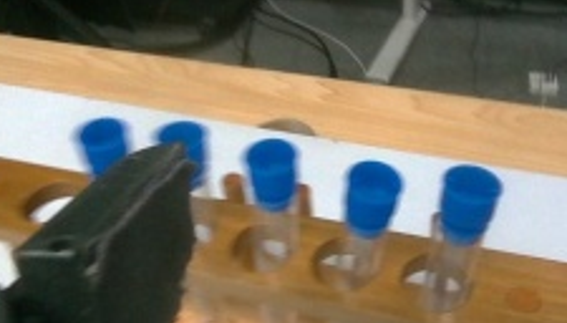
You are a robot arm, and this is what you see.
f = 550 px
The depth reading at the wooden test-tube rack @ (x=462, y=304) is 16 cm.
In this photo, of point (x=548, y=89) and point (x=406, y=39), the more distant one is point (x=406, y=39).
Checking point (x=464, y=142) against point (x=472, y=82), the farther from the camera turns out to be point (x=472, y=82).
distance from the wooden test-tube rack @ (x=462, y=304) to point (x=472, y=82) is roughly 142 cm
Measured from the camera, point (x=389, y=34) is 173 cm away.
